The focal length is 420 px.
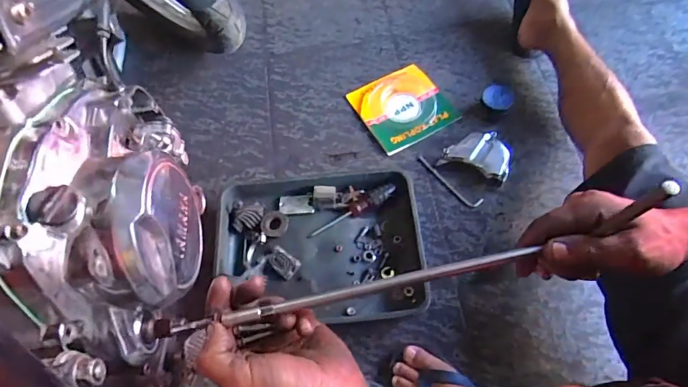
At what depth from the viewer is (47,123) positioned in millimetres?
329

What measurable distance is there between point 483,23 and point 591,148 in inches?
17.90

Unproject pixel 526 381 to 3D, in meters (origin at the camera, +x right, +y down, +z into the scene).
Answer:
(0.280, 0.290, 0.652)

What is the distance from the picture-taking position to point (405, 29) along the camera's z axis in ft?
3.239

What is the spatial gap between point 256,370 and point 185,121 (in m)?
0.732

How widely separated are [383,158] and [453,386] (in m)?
0.428

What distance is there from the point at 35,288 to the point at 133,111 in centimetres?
21.0

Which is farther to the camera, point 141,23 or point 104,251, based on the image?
point 141,23

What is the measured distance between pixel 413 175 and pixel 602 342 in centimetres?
41.4

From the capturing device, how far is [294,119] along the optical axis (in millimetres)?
907

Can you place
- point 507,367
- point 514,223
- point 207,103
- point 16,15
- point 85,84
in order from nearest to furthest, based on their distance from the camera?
point 16,15 → point 85,84 → point 507,367 → point 514,223 → point 207,103

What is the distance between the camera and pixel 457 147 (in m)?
0.819

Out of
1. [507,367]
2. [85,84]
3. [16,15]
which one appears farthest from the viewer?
[507,367]

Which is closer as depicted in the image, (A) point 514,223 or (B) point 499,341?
(B) point 499,341

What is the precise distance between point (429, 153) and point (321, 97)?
267mm

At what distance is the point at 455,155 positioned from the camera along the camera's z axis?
809 mm

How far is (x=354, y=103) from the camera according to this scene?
0.900 m

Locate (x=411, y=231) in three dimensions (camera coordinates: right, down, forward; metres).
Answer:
(0.123, 0.068, 0.767)

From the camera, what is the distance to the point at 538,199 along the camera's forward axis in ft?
2.595

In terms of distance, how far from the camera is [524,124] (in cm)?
85.8

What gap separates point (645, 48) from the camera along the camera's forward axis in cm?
91.6

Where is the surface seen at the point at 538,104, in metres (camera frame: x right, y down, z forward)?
(0.404, -0.185, 0.879)
